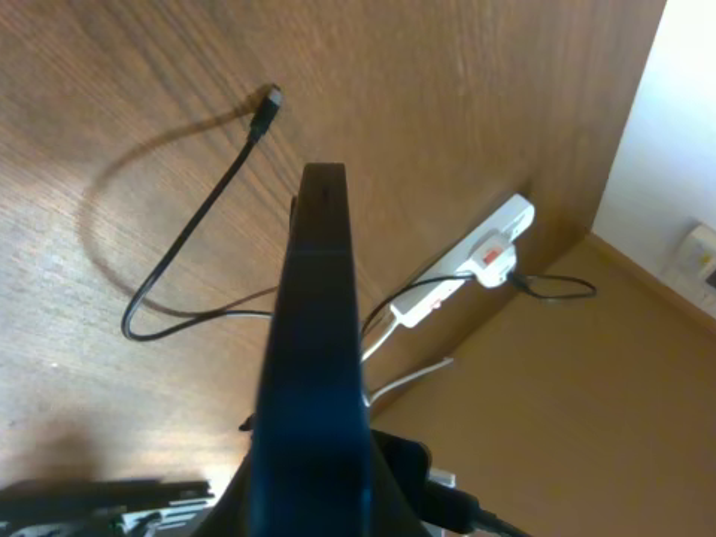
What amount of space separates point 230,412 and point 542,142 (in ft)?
1.47

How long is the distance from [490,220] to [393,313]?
6.37 inches

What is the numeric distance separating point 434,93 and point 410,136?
3.7 cm

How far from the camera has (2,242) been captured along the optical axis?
22.6cm

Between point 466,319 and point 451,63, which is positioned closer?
point 451,63

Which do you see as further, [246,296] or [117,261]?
[246,296]

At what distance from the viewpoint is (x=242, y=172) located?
29.4 centimetres

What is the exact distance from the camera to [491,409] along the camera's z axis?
88.2cm

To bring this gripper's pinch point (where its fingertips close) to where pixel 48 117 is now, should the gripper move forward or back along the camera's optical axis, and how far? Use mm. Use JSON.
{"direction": "forward", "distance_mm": 106}

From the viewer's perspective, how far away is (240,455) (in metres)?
0.07

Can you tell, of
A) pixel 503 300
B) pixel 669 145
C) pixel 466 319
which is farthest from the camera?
pixel 503 300

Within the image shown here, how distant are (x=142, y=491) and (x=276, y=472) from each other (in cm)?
56.2

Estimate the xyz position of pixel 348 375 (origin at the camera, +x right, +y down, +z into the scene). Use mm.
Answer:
(-2, 15, 70)

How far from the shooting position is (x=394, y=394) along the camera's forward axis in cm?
89.8

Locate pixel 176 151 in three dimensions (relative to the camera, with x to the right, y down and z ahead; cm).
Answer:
(-9.8, -6.3, 25.4)

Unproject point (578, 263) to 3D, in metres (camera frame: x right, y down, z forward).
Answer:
(0.416, -0.010, 0.951)

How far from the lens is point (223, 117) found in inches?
10.16

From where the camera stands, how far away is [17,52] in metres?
0.18

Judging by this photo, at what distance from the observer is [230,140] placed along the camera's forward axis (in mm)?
272

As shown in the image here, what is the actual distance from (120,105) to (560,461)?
33.08 inches

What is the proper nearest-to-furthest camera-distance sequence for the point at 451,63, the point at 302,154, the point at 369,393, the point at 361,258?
the point at 302,154
the point at 451,63
the point at 361,258
the point at 369,393

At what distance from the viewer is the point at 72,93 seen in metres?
0.20

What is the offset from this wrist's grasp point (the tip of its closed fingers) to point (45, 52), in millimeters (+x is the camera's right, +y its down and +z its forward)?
(-118, -121, 89)

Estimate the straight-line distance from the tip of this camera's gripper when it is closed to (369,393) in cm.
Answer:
71.5

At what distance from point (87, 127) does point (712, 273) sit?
828 mm

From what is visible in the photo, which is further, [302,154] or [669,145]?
[669,145]

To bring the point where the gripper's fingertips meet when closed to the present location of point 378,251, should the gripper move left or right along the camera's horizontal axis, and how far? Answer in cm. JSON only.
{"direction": "right", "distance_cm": 2.6}
